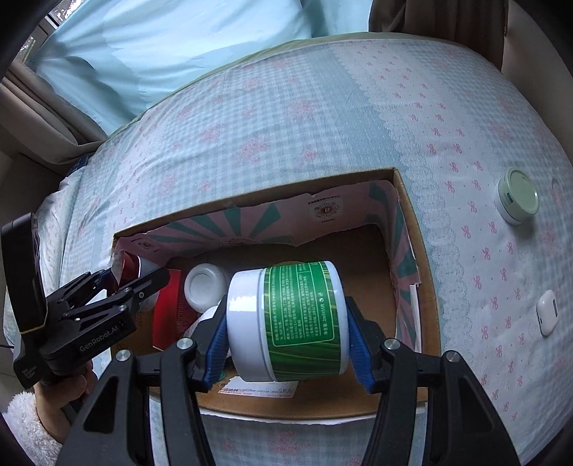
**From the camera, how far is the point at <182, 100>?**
43.5 cm.

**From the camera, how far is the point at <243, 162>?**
30.5 cm.

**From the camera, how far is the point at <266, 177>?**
28.5 cm.

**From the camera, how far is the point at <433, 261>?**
20.3 cm.

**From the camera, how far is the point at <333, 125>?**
28.0 cm.

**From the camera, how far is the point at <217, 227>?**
21.0 cm.

